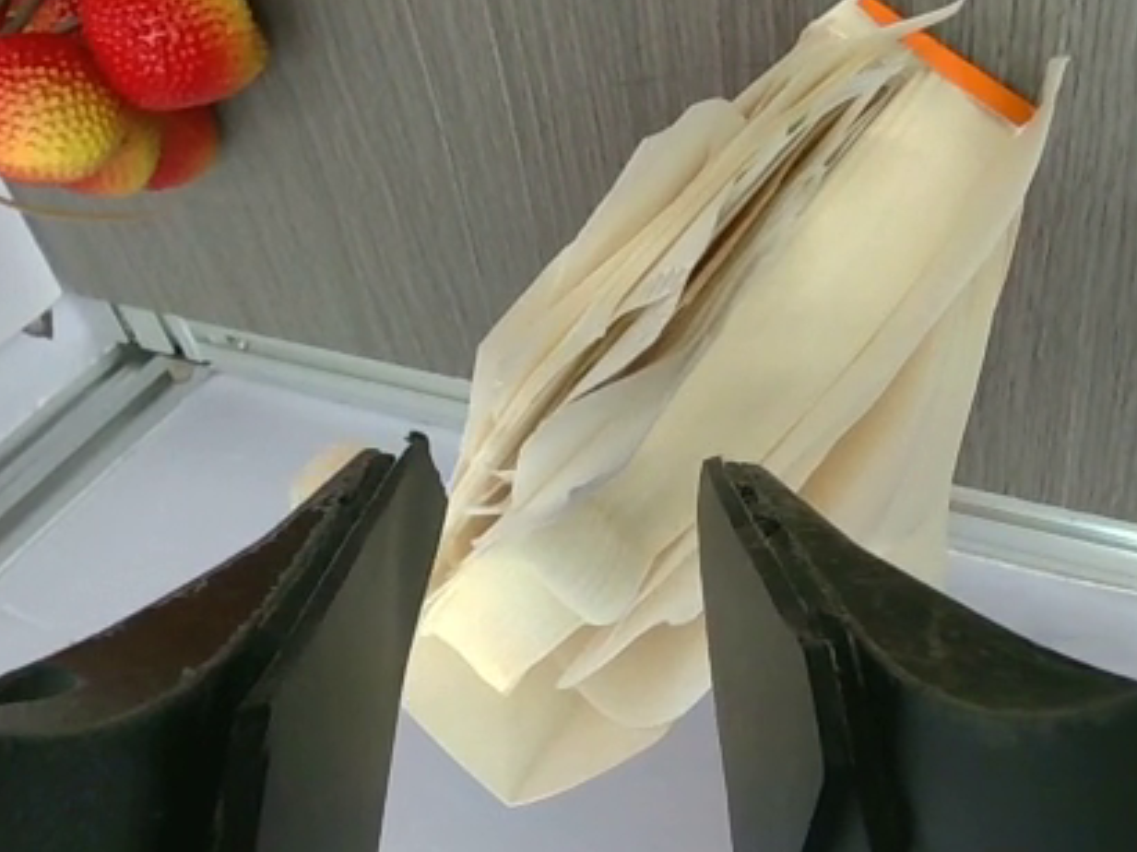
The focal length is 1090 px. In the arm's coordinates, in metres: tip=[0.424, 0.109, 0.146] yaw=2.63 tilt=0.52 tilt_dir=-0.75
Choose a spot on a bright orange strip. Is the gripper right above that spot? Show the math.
Bright orange strip: at (928, 48)
Where the gripper would land: (620, 397)
Gap right in the picture ≈ 0.014 m
Gap up in the picture ≈ 0.010 m
Picture right, in the arm's axes = (cos(yaw), sin(yaw)) = (cos(2.63), sin(2.63)) = (-0.872, 0.490)
Picture up, in the arm's axes = (-sin(yaw), cos(yaw)) = (-0.490, -0.872)
Move = gap right · picture right + gap up · picture up = 0.014 · (-0.872, 0.490) + 0.010 · (-0.490, -0.872) = (-0.017, -0.002) m
Goal = tip + move = (0.424, 0.109) + (-0.017, -0.002) = (0.407, 0.107) m
Length of the move = √((-0.017)² + (-0.002)²) = 0.017 m
Lined up (within 0.02 m)? 0.017 < 0.02, so yes
